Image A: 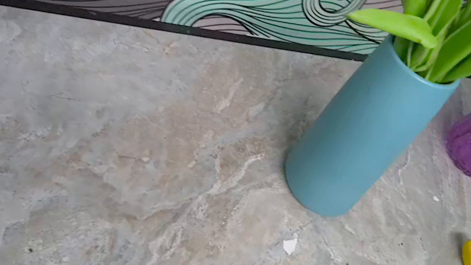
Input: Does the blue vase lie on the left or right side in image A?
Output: right
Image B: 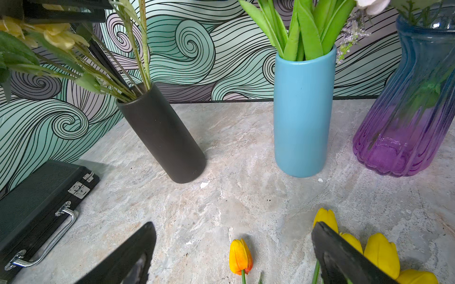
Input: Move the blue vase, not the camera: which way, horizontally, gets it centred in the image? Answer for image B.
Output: left
